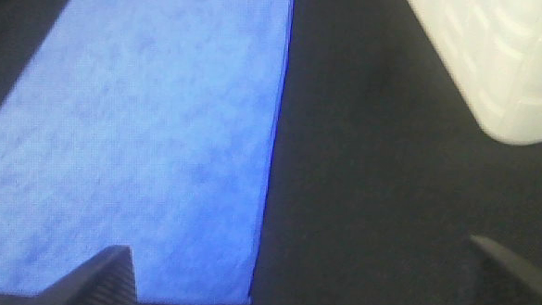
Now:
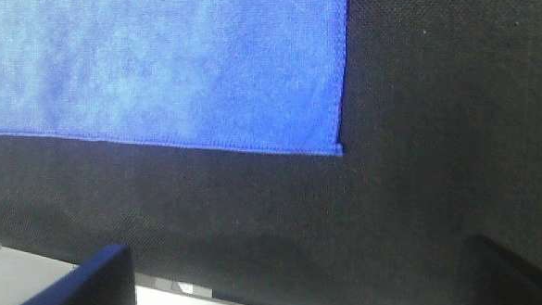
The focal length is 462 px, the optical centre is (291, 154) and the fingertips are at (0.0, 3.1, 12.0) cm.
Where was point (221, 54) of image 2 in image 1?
[176, 240]
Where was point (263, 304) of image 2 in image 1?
out of view
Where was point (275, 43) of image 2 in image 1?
[214, 235]
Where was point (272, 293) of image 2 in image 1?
out of view
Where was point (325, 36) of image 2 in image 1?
[247, 234]
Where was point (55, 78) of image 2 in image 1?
[33, 251]
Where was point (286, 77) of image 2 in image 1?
[218, 256]
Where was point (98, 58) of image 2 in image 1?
[77, 241]
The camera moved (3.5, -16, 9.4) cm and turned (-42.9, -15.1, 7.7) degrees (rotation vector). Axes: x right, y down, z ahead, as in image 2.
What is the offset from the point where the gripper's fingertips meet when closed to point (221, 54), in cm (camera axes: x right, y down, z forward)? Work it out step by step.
Same point in image 1: (176, 240)
Lens distortion: small
With the camera's turn undone = (176, 240) rotated by (42.9, 15.1, -7.7) degrees = (286, -128)
Parallax in y = -128 - 54 = -182 px
Pixels from centre = -128 - 154 = -282 px
Depth = (focal length * move down - pixels from centre * move ahead) / parallax = (462 * (-16) - (-282) * 9.4) / (-182) = (-7392 - (-2650.8)) / (-182) = -4741.2 / (-182) = 26.1 cm
Right of the camera = (x - centre x) * depth / focal length = (221 - 291) * 26.1 / 462 = -4.0 cm
Down from the camera = (y - centre y) * depth / focal length = (54 - 154) * 26.1 / 462 = -5.6 cm
Offset = (right, down, depth) - fingertips = (-4.0, -5.6, 26.1) - (0.0, 3.1, 12.0) = (-4.0, -8.7, 14.1) cm
Between the fingers? no
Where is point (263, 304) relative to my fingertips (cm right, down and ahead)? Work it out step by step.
Same point in image 1: out of view, so can't triangulate
Depth by eye: about 27.4 cm
Right of the camera = (x - centre x) * depth / focal length = (263 - 291) * 27.4 / 462 = -1.7 cm
Down from the camera = (y - centre y) * depth / focal length = (304 - 154) * 27.4 / 462 = 8.9 cm
Offset = (right, down, depth) - fingertips = (-1.7, 8.9, 27.4) - (0.0, 3.1, 12.0) = (-1.7, 5.8, 15.4) cm
Between the fingers? no
